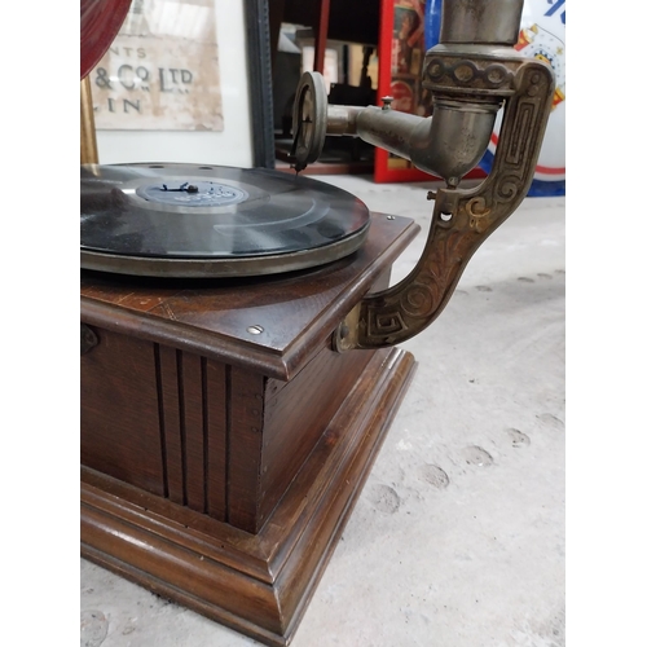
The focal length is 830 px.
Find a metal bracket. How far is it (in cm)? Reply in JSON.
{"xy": [460, 223], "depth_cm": 64.6}
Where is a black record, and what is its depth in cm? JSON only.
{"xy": [212, 220], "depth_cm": 67.5}
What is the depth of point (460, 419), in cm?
86.8
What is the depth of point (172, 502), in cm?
66.2
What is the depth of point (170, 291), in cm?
60.5
